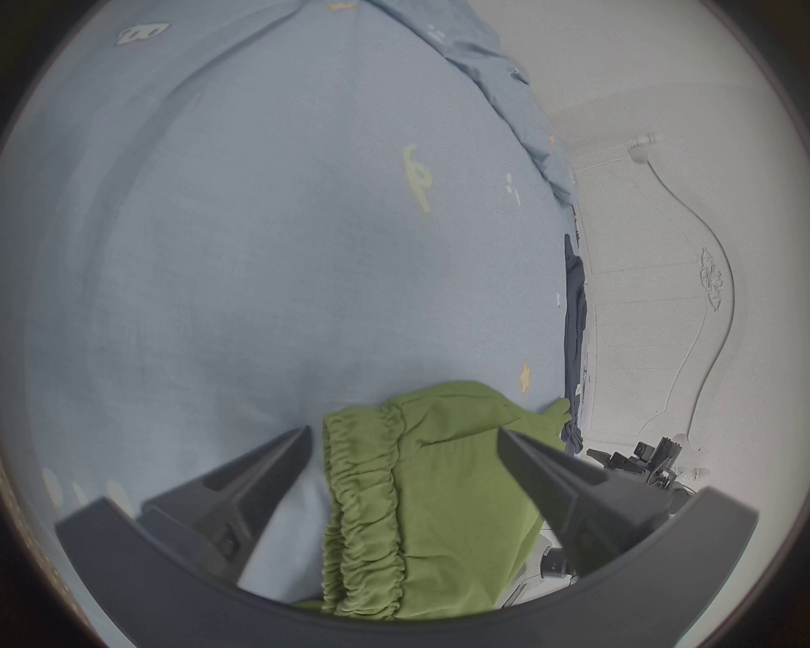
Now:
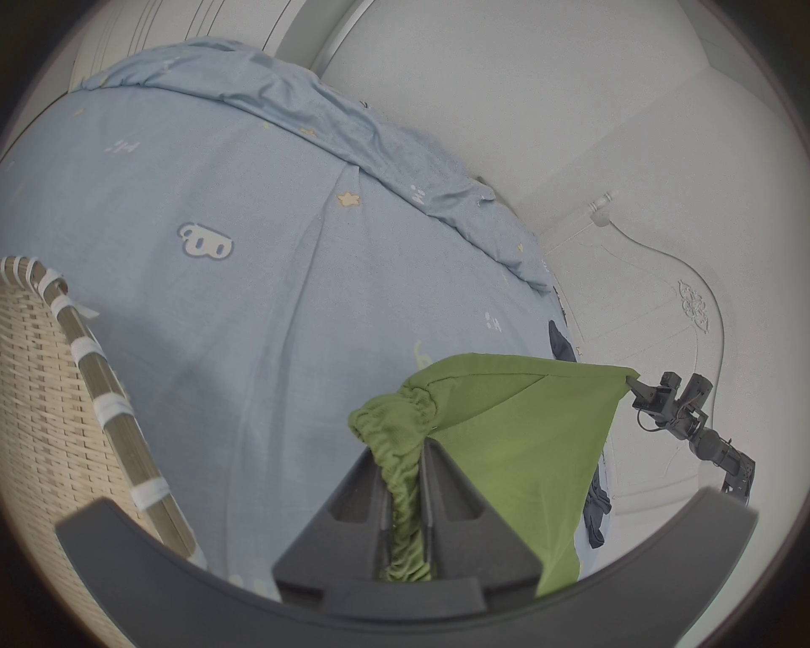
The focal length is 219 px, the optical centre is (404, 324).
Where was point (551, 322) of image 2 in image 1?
[566, 235]
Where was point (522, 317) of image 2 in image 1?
[541, 209]
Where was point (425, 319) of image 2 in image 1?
[425, 131]
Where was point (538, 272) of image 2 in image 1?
[564, 177]
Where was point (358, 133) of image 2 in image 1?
out of view
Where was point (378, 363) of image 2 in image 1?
[335, 142]
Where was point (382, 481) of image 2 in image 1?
on the gripper
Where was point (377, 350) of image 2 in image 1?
[338, 127]
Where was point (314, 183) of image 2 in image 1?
out of view
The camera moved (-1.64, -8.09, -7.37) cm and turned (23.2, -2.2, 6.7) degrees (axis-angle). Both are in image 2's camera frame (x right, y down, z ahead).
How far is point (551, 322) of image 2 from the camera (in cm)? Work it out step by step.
Same point in image 1: (566, 235)
Lens distortion: too large to triangulate
Estimated depth ~ 64.6 cm
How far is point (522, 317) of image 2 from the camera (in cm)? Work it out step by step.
Same point in image 1: (541, 209)
Lens distortion: too large to triangulate
Estimated depth ~ 48.5 cm
